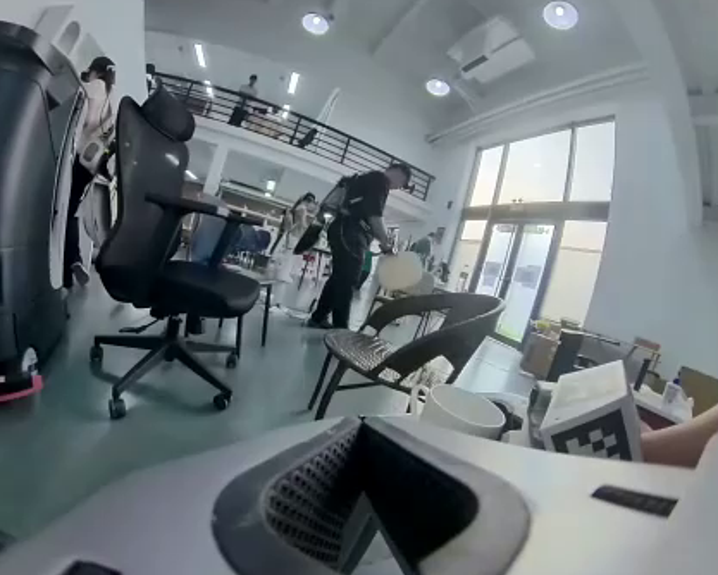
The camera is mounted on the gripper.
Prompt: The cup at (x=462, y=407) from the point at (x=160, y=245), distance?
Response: 0.77 m

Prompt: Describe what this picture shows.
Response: A tilted wide-angle view of a bright, high-ceilinged workspace with a black office chair, a woven chair, a white mug, several people, a railed upper level and tall glass doors.

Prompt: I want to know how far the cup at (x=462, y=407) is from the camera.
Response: 0.26 m

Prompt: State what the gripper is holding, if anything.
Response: Nothing, it looks empty.

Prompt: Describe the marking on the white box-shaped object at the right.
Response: It has a black and white pattern of squares, like a printed visual marker.

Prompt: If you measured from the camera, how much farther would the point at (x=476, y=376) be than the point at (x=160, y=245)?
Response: 1.57 m

